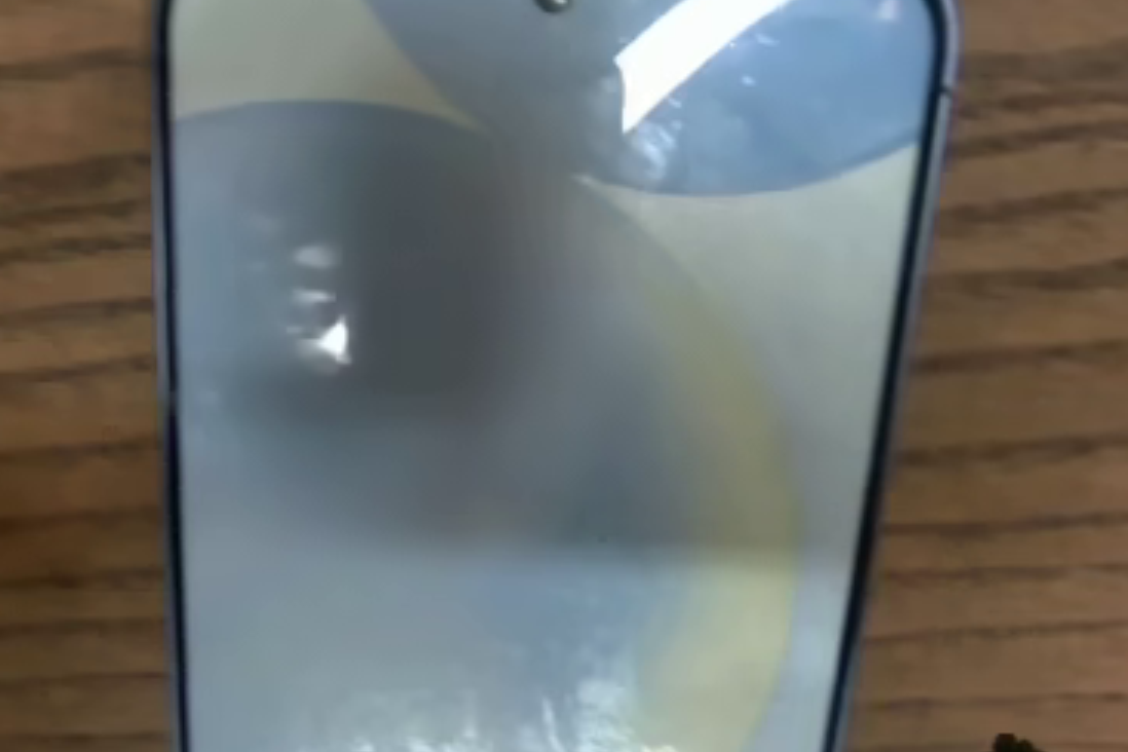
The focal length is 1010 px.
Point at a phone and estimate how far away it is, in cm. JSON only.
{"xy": [547, 167], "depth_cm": 9.9}
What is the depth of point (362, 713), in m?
0.115
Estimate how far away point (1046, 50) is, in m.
0.101
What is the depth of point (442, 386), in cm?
10.5
